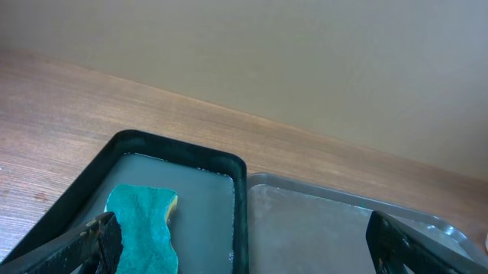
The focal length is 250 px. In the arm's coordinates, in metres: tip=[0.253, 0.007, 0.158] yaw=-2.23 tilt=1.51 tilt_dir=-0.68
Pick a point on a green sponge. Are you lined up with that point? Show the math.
Green sponge: at (141, 205)
Going straight down, the gripper lands: below the image
Gap right in the image ≈ -0.068 m
Gap up in the image ≈ 0.124 m
Image right, in the arm's axes = (cos(yaw), sin(yaw)) = (cos(-2.23), sin(-2.23)) = (-0.612, -0.790)
Image up, in the arm's axes = (-sin(yaw), cos(yaw)) = (0.790, -0.612)
Move = gap right × image right + gap up × image up = -0.068 × (-0.612, -0.790) + 0.124 × (0.790, -0.612) = (0.140, -0.022) m
Target = tip + move = (0.253, 0.007) + (0.140, -0.022) = (0.393, -0.015) m
Distance to move = √(0.140² + (-0.022)²) = 0.142 m
Lined up (within 0.02 m)? 0.142 ≥ 0.02, so no
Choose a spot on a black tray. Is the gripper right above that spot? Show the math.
Black tray: at (72, 210)
Going straight down, the gripper lands: below the image
Gap right in the image ≈ -0.132 m
Gap up in the image ≈ 0.113 m
Image right, in the arm's axes = (cos(yaw), sin(yaw)) = (cos(-2.23), sin(-2.23)) = (-0.612, -0.790)
Image up, in the arm's axes = (-sin(yaw), cos(yaw)) = (0.790, -0.612)
Move = gap right × image right + gap up × image up = -0.132 × (-0.612, -0.790) + 0.113 × (0.790, -0.612) = (0.170, 0.035) m
Target = tip + move = (0.253, 0.007) + (0.170, 0.035) = (0.423, 0.042) m
Distance to move = √(0.170² + 0.035²) = 0.174 m
Lined up (within 0.02 m)? 0.174 ≥ 0.02, so no
